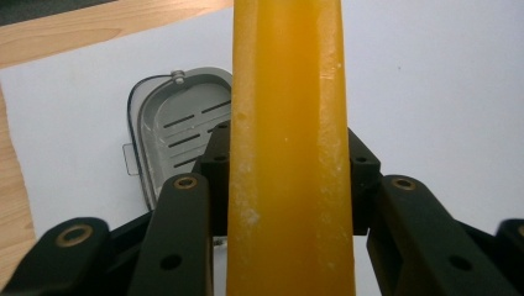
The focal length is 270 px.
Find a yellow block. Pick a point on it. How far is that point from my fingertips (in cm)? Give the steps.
Where the fingertips would meet: at (273, 136), depth: about 10.8 cm
Yellow block: at (289, 231), depth: about 7.0 cm
Forward = object depth - fingertip depth = 7.0 - 10.8 = -3.8 cm
Right of the fingertips: about 0.3 cm
Down from the fingertips: about 2.6 cm
Straight-line distance = sqrt(forward^2 + right^2 + down^2) = sqrt((-3.8)^2 + 0.3^2 + 2.6^2) = 4.6 cm
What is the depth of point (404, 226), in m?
0.060
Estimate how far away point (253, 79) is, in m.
0.077
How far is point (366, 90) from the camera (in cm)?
27.0
